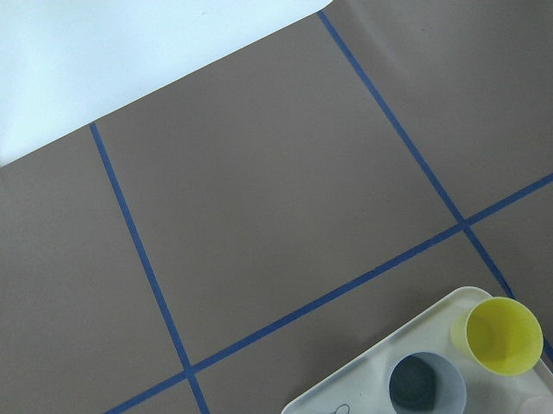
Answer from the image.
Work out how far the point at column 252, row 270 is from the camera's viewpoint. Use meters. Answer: Close to 0.534 m.
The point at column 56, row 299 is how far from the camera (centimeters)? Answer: That's 54.7 cm.
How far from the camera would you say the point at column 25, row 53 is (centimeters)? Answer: Close to 80.4 cm.
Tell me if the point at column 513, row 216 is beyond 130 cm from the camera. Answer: nope
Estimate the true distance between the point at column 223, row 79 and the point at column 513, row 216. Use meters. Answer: Best guess: 0.455 m.
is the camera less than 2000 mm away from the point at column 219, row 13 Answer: yep
